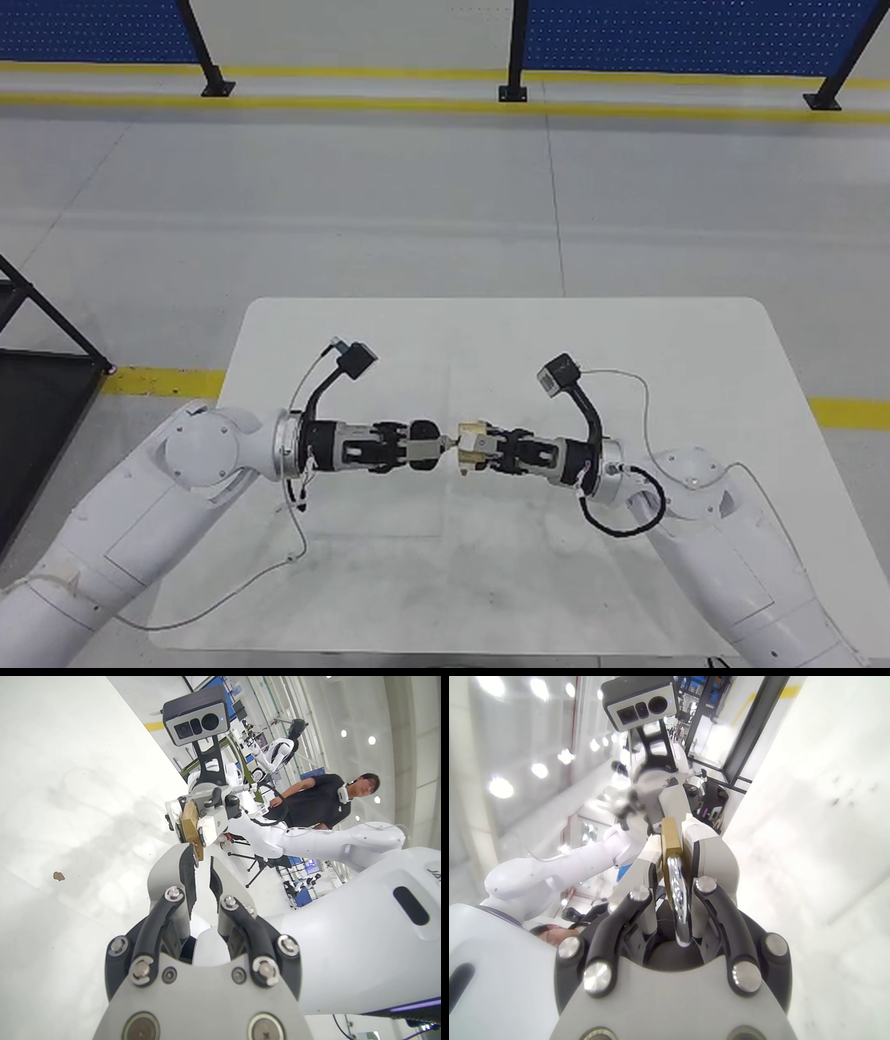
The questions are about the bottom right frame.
Query: Quick one: the gold lock at column 669, row 842 nearer the lens than the spot at column 872, row 963? (yes/no)
Result: Yes.
Query: Looking at this photo, is the spot at column 837, row 784 farther from the camera than the spot at column 493, row 853? (yes/no)
Result: No.
Query: i need the depth for the spot at column 589, row 937
Report lengths in mm. Number only.
Result: 83
Query: Checking: how far is the spot at column 472, row 787 from my camera right now, in mm? Number only.
Result: 2408
Query: I'd like the distance from the camera to the spot at column 819, row 919. Report lengths in mm. Number only.
Result: 224
